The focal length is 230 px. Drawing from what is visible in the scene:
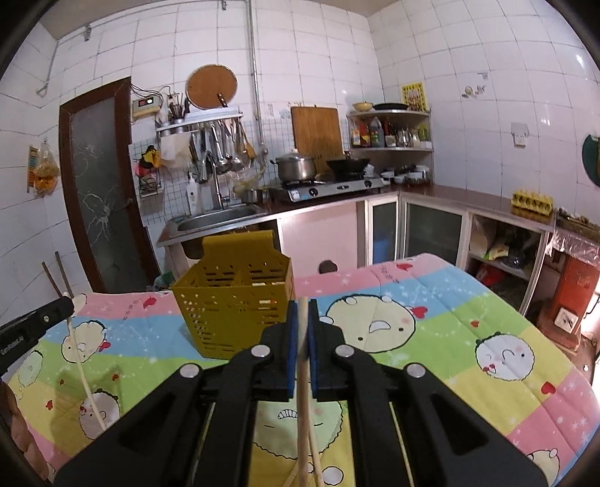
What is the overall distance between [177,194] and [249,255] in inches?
54.85

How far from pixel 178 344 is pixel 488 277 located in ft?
5.245

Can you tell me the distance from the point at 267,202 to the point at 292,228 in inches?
11.82

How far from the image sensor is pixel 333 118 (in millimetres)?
1742

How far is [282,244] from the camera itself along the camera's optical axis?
123.9 centimetres

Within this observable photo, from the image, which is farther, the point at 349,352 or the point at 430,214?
the point at 430,214

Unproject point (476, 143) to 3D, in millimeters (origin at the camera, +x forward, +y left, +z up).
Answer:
(1268, -1365, 797)

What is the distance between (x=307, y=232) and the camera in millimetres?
1337

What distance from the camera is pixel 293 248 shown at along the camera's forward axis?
4.341 feet

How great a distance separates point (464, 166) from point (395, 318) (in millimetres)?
1791

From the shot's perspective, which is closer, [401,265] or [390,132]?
[401,265]

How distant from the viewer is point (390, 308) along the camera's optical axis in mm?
362

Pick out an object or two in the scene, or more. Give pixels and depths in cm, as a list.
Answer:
- holder [234,304]: 26.3 cm

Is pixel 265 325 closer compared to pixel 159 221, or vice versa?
pixel 265 325

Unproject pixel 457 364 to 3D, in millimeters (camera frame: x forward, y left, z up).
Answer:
(221, -205, -155)

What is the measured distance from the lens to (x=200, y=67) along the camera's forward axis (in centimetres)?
117.4

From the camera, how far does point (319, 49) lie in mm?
1502

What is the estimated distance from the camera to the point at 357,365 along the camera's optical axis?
66 mm
